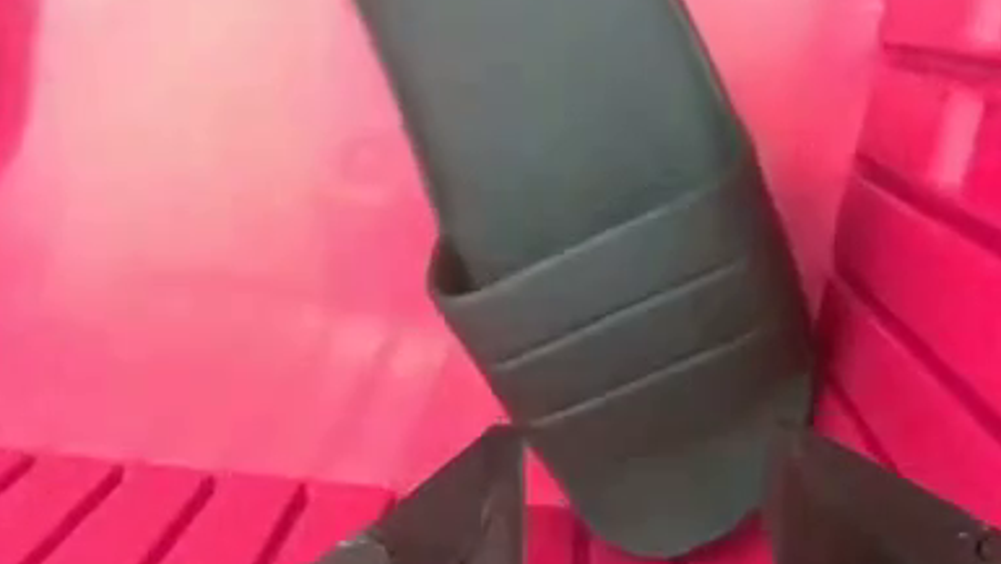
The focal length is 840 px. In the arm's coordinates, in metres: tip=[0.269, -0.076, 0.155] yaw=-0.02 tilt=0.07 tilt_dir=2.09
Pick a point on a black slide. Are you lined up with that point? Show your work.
Black slide: pixel (612, 271)
Spot straight below the gripper: (627, 264)
Gap right in the picture ≈ -0.004 m
Gap up in the picture ≈ -0.002 m
Picture right, in the arm's axes = (cos(yaw), sin(yaw)) = (cos(-0.02), sin(-0.02)) = (1.000, -0.020)
Picture up, in the arm's axes = (-sin(yaw), cos(yaw)) = (0.020, 1.000)
Move = gap right × picture right + gap up × picture up = -0.004 × (1.000, -0.020) + (-0.002) × (0.020, 1.000) = (-0.004, -0.002) m
Goal = tip + move = (0.269, -0.076) + (-0.004, -0.002) = (0.265, -0.078) m
Length of the move = √((-0.004)² + (-0.002)²) = 0.004 m
Lined up (within 0.02 m)? 0.004 < 0.02, so yes
